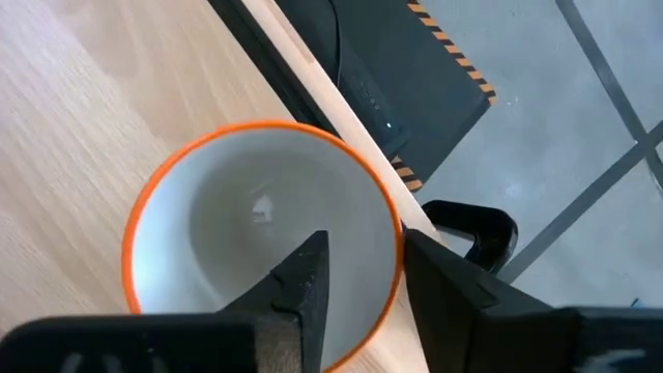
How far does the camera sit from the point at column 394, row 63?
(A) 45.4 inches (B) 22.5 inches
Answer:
(A)
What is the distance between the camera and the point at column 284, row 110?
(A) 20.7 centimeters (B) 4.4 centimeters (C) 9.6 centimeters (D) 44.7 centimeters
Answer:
(A)
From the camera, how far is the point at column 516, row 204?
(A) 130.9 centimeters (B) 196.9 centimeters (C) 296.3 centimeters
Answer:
(A)
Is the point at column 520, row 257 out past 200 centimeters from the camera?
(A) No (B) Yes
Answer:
(A)
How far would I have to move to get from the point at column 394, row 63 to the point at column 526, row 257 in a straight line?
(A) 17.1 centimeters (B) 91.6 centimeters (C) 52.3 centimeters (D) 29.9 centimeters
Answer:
(B)
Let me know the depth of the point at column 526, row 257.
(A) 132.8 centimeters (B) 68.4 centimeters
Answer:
(A)
